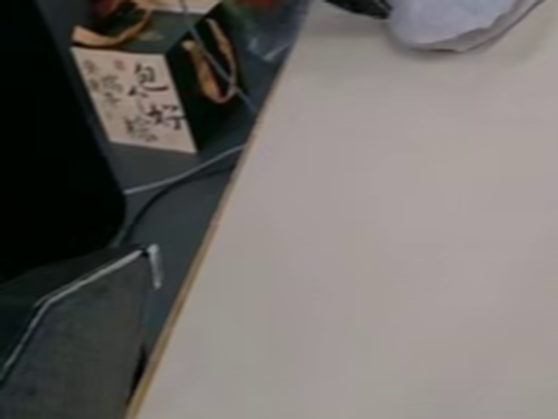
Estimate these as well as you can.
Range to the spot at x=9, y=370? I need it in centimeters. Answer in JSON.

{"value_cm": 7.0}

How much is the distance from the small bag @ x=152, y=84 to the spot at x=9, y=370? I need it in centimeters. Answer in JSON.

{"value_cm": 111.6}

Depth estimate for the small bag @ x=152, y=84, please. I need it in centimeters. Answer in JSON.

{"value_cm": 116.2}

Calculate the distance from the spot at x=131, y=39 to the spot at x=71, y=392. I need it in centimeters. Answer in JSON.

{"value_cm": 113.4}

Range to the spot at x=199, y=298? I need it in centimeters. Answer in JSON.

{"value_cm": 29.8}

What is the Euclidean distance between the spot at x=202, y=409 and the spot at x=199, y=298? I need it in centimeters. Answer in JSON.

{"value_cm": 4.8}

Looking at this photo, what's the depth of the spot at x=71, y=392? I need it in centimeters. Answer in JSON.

{"value_cm": 8.0}

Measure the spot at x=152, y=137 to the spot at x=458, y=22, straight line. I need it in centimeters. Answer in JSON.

{"value_cm": 89.5}

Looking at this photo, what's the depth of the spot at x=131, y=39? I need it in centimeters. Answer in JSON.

{"value_cm": 117.3}

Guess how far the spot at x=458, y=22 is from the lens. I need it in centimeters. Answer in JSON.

{"value_cm": 37.6}

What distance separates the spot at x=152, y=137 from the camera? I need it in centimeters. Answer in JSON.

{"value_cm": 123.3}

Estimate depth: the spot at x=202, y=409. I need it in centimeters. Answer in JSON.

{"value_cm": 26.1}

